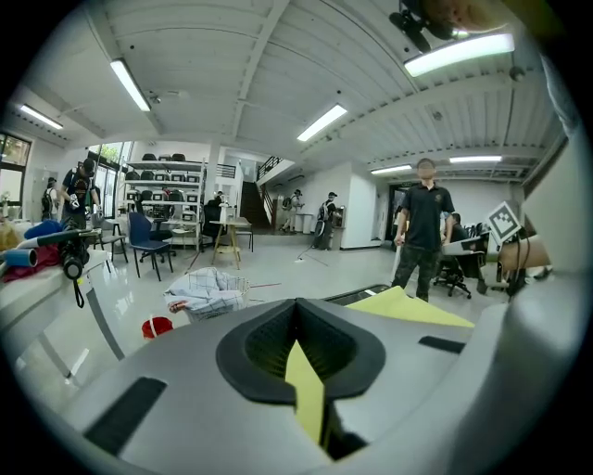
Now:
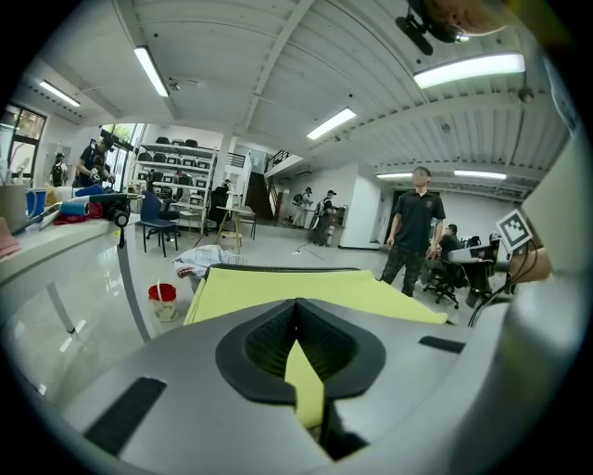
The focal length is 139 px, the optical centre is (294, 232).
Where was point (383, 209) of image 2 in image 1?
[380, 205]
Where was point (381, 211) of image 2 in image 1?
[378, 208]
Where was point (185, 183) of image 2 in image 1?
[176, 199]
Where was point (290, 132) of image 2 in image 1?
[279, 136]
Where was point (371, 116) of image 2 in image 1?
[361, 111]
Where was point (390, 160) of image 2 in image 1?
[383, 154]
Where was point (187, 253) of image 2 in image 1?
[179, 282]
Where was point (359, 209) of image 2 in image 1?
[357, 208]
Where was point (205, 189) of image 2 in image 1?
[197, 204]
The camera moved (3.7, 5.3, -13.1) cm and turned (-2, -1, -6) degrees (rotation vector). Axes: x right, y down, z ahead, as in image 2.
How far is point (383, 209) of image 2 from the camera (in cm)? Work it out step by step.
In image 1: (380, 205)
Lens distortion: too large to triangulate
Estimated depth ≈ 483.6 cm
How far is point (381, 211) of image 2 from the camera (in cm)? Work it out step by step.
In image 1: (378, 208)
Lens distortion: too large to triangulate
Estimated depth ≈ 485.1 cm
